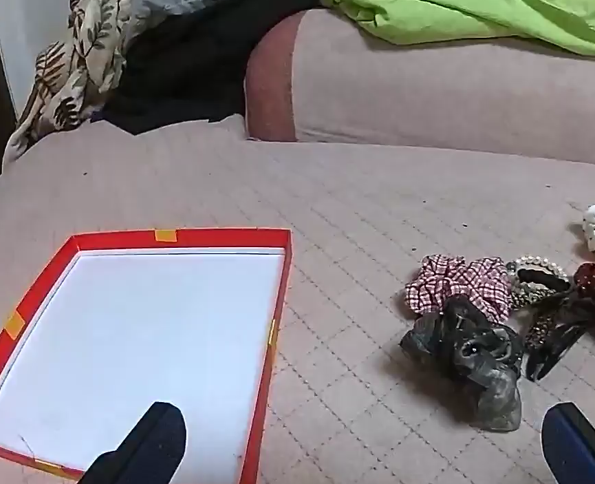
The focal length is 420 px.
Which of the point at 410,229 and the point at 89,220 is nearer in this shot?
the point at 410,229

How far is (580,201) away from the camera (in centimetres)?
47.5

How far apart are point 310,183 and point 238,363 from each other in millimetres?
299

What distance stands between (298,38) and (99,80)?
451 mm

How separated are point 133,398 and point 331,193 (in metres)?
0.340

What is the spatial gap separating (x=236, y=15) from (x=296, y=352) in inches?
25.53

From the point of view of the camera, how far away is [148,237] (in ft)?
1.442

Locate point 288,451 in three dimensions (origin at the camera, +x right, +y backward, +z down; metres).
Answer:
(-0.009, -0.257, 0.137)

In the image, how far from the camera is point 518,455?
0.751 feet

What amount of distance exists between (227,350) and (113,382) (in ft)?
0.325

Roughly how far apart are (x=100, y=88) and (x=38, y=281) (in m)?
0.594

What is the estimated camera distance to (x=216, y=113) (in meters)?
0.769

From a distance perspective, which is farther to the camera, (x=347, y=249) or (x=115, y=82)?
(x=115, y=82)

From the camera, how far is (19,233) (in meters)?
0.537

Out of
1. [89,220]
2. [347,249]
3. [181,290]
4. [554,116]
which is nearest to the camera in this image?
[181,290]

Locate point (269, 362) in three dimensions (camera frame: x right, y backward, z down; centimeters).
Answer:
(-2.1, -30.0, 8.7)

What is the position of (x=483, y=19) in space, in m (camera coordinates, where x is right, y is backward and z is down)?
(0.275, -0.555, -0.360)

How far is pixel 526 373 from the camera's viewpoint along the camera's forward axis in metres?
0.281

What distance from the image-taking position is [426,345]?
24.7 cm

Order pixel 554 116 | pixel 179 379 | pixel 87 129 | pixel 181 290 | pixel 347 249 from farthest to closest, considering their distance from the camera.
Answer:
pixel 87 129, pixel 554 116, pixel 347 249, pixel 181 290, pixel 179 379

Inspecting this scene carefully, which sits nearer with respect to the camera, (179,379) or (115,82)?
(179,379)

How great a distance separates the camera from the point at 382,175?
0.556m

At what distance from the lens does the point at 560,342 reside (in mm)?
271
